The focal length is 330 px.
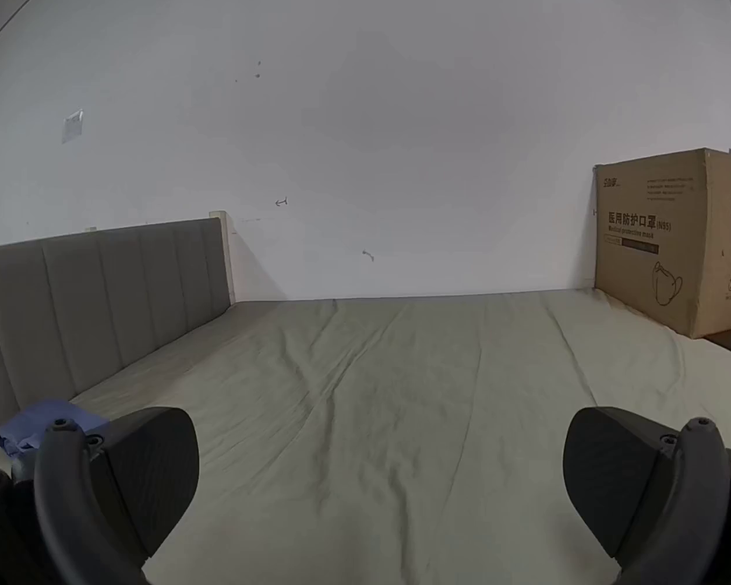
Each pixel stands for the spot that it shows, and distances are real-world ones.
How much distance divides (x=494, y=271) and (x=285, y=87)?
110.2 cm

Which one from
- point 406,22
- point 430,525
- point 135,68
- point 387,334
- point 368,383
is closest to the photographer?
point 430,525

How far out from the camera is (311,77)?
110.4 centimetres

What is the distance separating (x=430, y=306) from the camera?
1.103 m

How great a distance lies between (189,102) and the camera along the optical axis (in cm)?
117.2

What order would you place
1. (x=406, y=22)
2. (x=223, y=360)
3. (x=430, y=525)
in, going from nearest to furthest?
1. (x=430, y=525)
2. (x=223, y=360)
3. (x=406, y=22)

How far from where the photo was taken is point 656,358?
54.7 cm

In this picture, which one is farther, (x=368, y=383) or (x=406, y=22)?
(x=406, y=22)

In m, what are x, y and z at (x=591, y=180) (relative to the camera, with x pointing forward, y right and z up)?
(1.067, 0.904, 0.426)

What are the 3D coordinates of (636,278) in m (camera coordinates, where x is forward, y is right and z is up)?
(0.857, 0.897, 0.022)

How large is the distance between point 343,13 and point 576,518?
63.14 inches

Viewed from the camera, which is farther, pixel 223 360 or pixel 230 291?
pixel 230 291

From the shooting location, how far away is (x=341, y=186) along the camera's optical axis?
1202mm

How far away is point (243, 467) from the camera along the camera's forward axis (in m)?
0.421

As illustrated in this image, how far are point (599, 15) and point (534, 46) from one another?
0.434 metres

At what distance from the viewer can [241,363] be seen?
0.757 m

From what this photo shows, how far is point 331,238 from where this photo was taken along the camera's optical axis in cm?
125.6

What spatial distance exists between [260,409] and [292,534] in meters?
0.288

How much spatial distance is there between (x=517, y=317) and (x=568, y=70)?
1.026 meters

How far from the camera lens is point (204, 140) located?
1211mm

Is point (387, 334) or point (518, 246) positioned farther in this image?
point (518, 246)

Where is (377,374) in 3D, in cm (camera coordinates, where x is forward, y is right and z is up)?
(68.0, 2.5, -17.3)

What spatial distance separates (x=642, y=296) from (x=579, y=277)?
1.145 ft
